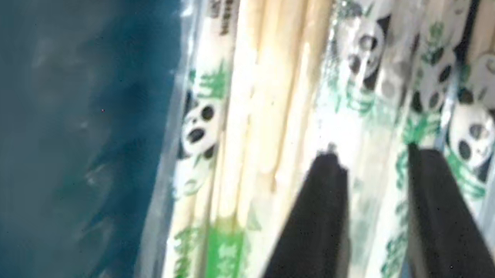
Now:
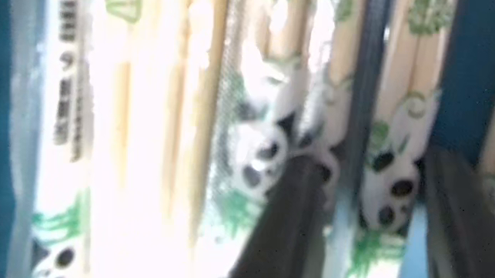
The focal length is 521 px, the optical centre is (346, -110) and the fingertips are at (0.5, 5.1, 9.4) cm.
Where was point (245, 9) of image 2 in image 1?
out of view
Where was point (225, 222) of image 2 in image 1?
[332, 99]
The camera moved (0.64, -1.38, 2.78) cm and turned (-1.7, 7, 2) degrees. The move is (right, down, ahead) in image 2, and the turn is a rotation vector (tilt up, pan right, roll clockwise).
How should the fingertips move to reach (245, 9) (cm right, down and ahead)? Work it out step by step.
In image 1: out of view, so can't triangulate
Depth ≈ 8.4 cm
Right of the camera = (x - centre x) * depth / focal length = (245 - 346) * 8.4 / 521 = -1.6 cm
Down from the camera = (y - centre y) * depth / focal length = (9 - (-110)) * 8.4 / 521 = 1.9 cm
Offset = (right, down, depth) - fingertips = (-1.6, 1.9, 8.4) - (0.5, 5.1, 9.4) = (-2.1, -3.2, -1.0) cm
Between the fingers? no
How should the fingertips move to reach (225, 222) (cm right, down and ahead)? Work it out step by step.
In image 1: (332, 99)
Lens distortion: small
Corrected for the turn = (332, 99) rotated by (1.7, -7, -2) degrees = (275, 85)
Disparity in y = 85 - 222 = -137 px
Pixels from centre = 85 - (-110) = 195 px
Depth = (focal length * move down - pixels from centre * move ahead) / disparity = (521 * (-1.38) - 195 * 2.78) / (-137) = (-718.98 - 542.1) / (-137) = -1261.08 / (-137) = 9.2 cm
Right of the camera ≈ -2.2 cm
Down from the camera ≈ 5.5 cm
Offset = (right, down, depth) - fingertips = (-2.2, 5.5, 9.2) - (0.5, 5.1, 9.4) = (-2.7, 0.4, -0.2) cm
Between the fingers? maybe
